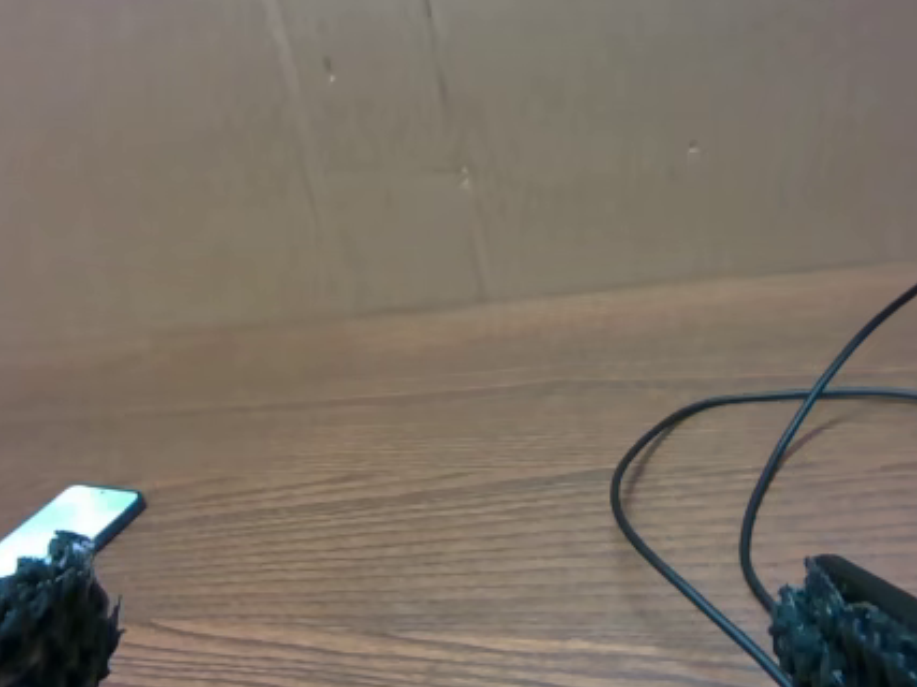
<question>how much further does the gripper need to advance to be level with the phone at x=93, y=509
I need it in mm.</question>
<answer>293 millimeters</answer>
<question>What direction, left or right, puts the gripper in line with the phone at x=93, y=509?</question>
<answer>left</answer>
